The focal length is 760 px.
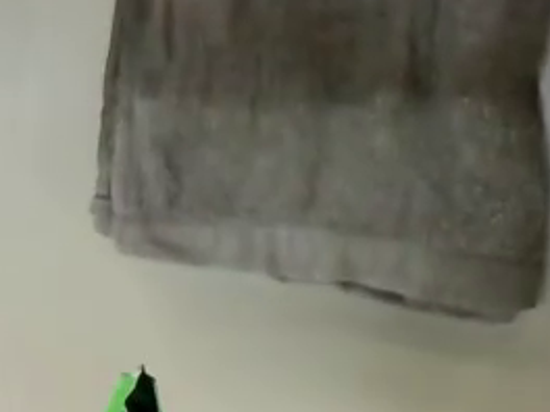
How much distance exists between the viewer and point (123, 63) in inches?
10.27

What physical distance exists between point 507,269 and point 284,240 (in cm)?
7.1

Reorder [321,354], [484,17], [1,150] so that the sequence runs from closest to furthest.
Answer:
[484,17], [321,354], [1,150]

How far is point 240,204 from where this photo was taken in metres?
0.246

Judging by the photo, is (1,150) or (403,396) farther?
(1,150)

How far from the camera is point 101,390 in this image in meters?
0.300

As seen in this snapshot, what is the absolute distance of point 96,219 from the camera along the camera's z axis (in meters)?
0.274

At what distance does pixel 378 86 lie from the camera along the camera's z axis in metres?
0.226

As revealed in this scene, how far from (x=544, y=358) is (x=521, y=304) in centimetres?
2.3

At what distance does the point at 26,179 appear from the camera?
0.302 m

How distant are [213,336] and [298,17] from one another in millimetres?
117

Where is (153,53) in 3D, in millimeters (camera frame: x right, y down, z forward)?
(-42, -53, 255)

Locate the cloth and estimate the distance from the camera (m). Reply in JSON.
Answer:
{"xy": [340, 46], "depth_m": 0.229}

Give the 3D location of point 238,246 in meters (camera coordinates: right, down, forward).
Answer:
(-0.012, 0.013, 0.249)

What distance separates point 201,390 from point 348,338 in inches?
2.51

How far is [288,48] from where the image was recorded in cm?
23.6

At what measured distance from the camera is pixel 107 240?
28.8cm

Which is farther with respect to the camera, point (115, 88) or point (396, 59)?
point (115, 88)
